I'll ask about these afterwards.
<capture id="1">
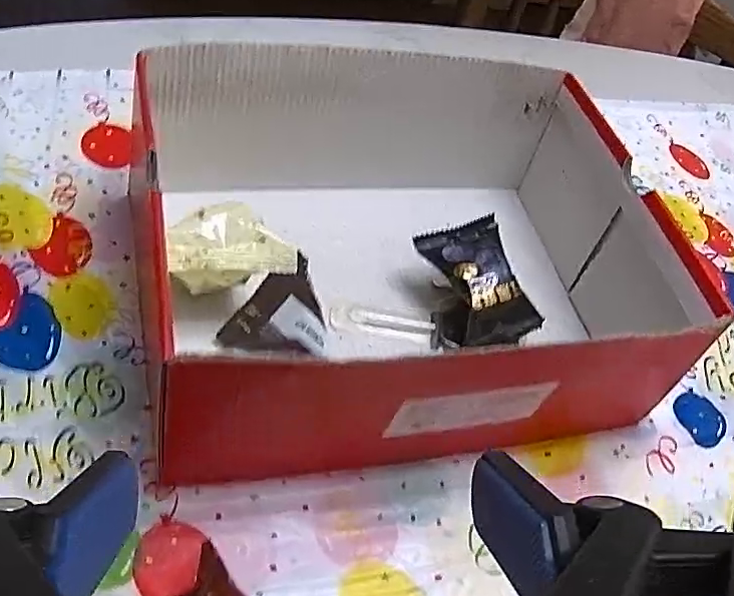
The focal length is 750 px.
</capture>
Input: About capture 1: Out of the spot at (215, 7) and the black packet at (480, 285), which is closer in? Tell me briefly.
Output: Going with the black packet at (480, 285).
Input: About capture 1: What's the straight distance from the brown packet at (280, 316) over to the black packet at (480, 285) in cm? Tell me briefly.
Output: Approximately 11.4 cm.
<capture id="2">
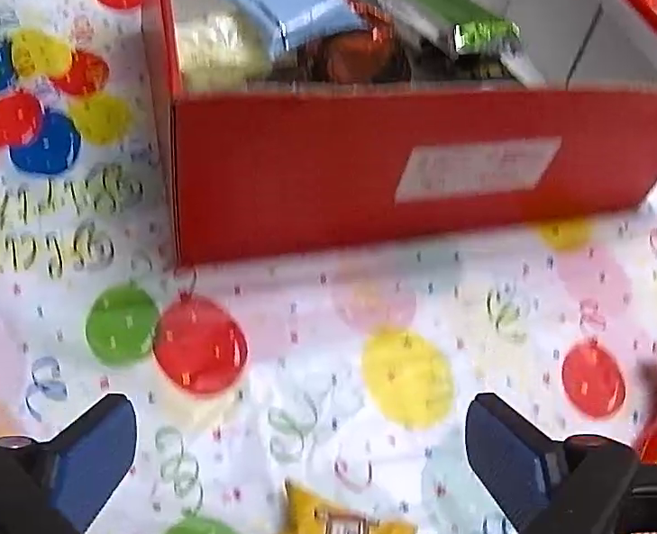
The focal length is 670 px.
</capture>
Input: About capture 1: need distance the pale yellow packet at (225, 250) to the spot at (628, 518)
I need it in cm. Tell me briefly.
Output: roughly 29.7 cm
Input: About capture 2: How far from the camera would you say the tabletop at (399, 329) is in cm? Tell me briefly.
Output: 31.6 cm, roughly.
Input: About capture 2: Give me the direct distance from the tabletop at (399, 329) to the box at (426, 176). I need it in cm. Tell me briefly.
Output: Close to 7.2 cm.
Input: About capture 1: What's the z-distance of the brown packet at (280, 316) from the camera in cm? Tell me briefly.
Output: It's 38.1 cm away.
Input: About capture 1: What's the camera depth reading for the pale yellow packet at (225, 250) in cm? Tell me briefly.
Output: 36.9 cm or so.
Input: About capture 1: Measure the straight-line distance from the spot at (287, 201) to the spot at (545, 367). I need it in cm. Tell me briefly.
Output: roughly 22.4 cm
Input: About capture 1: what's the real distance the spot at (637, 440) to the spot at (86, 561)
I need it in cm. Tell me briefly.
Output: Around 37.7 cm, point to point.
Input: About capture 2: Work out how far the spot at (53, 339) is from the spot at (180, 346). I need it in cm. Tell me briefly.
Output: ~5.8 cm
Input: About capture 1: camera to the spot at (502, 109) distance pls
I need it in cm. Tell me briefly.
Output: Roughly 48.4 cm from the viewpoint.
